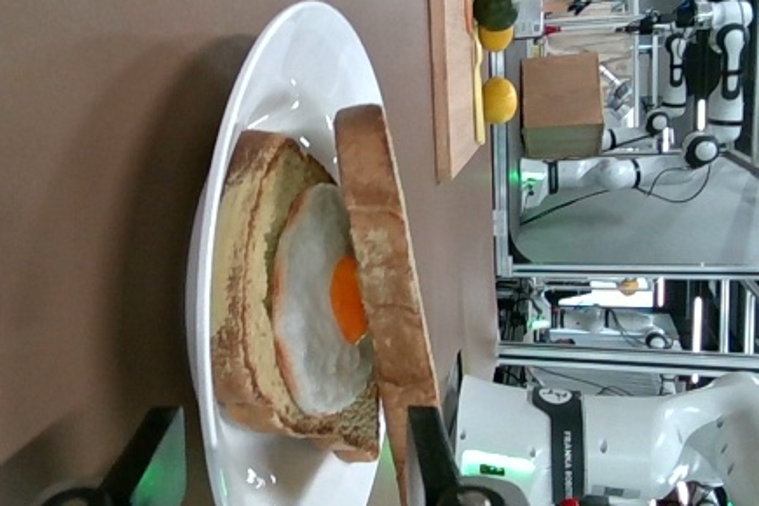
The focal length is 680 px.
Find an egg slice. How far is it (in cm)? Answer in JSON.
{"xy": [325, 351], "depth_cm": 25.2}
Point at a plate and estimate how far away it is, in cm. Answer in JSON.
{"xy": [290, 501], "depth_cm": 25.2}
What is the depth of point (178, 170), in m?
0.22
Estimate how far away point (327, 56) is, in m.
0.28
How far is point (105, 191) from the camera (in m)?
0.18
